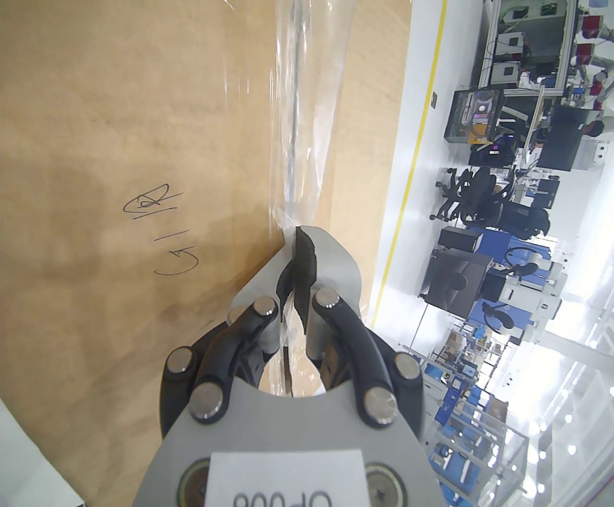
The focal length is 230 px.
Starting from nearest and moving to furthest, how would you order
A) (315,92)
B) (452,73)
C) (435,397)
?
1. (315,92)
2. (452,73)
3. (435,397)

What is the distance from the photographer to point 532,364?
420.8 cm

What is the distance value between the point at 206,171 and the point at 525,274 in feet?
13.064

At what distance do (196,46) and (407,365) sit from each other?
13.1 centimetres

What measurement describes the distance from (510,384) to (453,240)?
3.921 m

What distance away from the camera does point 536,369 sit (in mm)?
4155

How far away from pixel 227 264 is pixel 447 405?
4.219 metres

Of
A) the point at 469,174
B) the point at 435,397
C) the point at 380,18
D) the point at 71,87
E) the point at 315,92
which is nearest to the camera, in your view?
the point at 71,87

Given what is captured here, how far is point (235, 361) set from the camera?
0.226 feet

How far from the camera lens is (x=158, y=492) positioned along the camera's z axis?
44 mm

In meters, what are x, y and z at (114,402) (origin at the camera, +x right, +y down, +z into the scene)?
(-0.077, 0.066, 0.093)

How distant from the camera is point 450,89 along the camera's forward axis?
6.892 feet

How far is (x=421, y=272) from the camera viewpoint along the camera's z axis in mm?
3151

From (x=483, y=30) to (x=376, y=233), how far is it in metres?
3.943

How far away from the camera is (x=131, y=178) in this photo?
0.078m

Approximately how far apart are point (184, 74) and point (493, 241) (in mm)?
4420

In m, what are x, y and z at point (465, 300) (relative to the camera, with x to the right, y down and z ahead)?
(2.327, 0.730, 3.010)

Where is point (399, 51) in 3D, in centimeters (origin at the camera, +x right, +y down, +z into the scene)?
(7.9, -14.8, 16.2)

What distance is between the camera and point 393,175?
5.898 feet

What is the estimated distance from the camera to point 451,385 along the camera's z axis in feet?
9.773

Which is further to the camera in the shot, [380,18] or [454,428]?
[454,428]

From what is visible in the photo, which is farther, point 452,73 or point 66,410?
point 452,73
